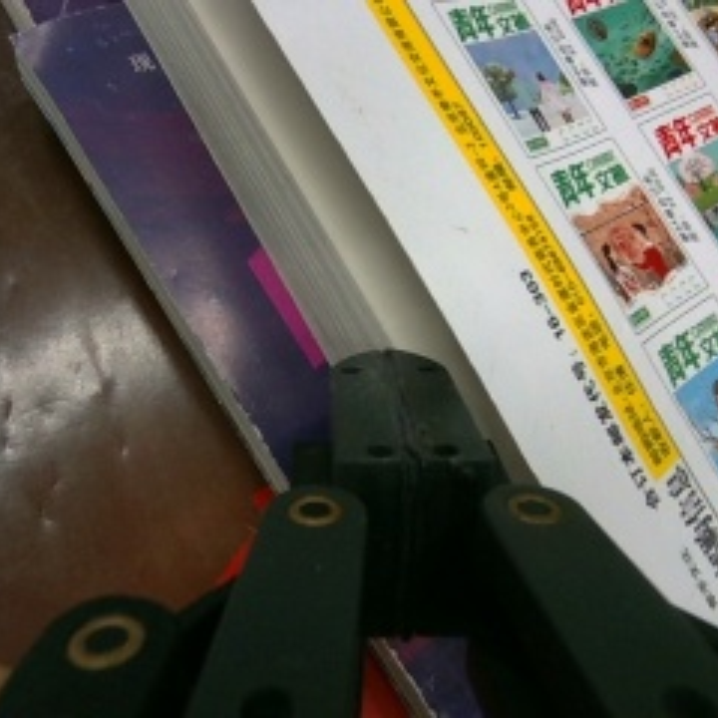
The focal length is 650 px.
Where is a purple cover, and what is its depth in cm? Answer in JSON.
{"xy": [88, 55], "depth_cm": 12.1}
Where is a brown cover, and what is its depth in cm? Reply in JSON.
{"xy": [43, 474], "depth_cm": 11.7}
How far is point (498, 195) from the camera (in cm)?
10.1
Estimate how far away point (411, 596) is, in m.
0.074
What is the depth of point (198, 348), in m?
0.113
